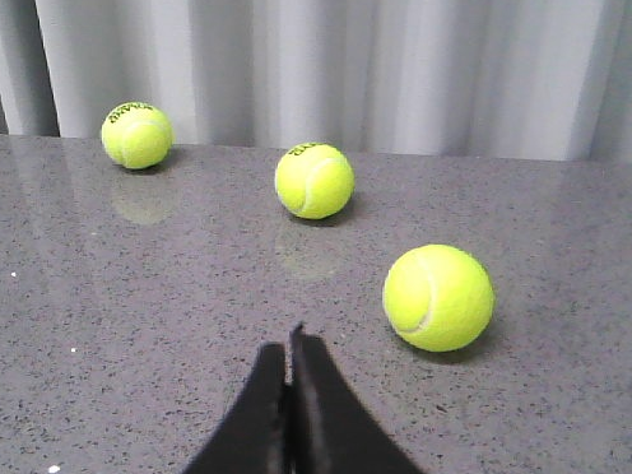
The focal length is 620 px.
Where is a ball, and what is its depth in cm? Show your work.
Position in the image: (436, 296)
Edges: (382, 298), (493, 298)
Apparent span = 493 - 382 = 111 px
Real span ≈ 6.6 cm
Depth = focal length · real span / apparent span = 620 · 6.6 / 111 = 36.9 cm
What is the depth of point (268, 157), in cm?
67.5
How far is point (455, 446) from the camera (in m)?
0.33
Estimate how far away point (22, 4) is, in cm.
67.2
